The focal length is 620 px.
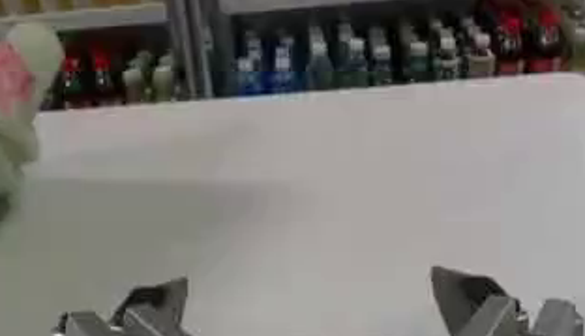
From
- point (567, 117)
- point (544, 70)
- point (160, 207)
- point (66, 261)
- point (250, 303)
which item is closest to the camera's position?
point (250, 303)

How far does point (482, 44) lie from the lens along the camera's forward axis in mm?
1331

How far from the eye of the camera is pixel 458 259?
15.29 inches

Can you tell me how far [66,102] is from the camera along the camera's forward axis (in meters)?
1.385

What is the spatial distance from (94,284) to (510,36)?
1.161 metres

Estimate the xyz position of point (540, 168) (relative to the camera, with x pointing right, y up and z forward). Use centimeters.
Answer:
(19.1, 0.0, 47.6)

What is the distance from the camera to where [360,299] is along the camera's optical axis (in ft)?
1.197

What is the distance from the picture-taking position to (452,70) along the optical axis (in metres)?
1.335

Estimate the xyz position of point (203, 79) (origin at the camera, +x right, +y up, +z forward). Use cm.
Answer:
(-18.6, 18.3, 129.6)

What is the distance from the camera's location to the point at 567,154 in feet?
1.609

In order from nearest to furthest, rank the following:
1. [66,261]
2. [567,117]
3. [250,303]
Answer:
1. [250,303]
2. [66,261]
3. [567,117]

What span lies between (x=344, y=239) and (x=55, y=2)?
110.6 centimetres

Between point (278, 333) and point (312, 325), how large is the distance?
19mm

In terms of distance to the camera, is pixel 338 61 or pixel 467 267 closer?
pixel 467 267

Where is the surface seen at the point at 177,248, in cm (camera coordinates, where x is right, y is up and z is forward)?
(-7.9, -5.5, 42.6)

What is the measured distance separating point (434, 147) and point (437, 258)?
15.1 centimetres

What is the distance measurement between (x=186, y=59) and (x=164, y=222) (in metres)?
0.864

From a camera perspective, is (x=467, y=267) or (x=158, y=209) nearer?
(x=467, y=267)

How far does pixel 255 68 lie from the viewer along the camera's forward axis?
1.378 meters

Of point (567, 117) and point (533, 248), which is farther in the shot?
point (567, 117)

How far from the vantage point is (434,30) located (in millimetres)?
1417

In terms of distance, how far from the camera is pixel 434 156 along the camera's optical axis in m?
0.505

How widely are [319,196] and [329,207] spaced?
0.019 metres
